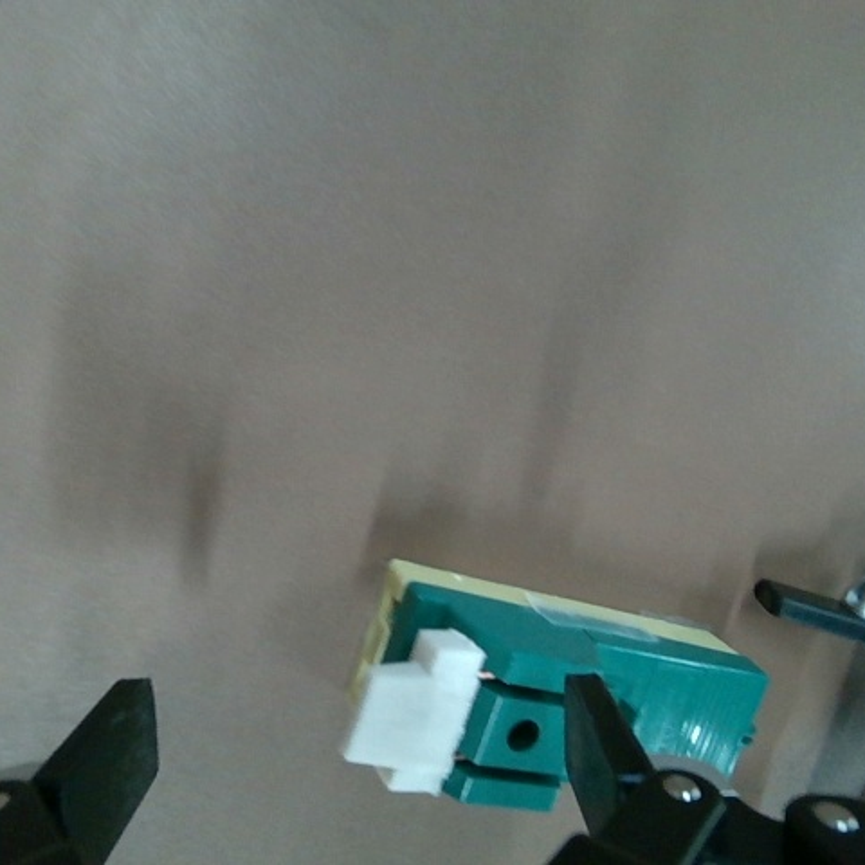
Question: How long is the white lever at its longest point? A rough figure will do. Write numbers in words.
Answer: Four centimetres

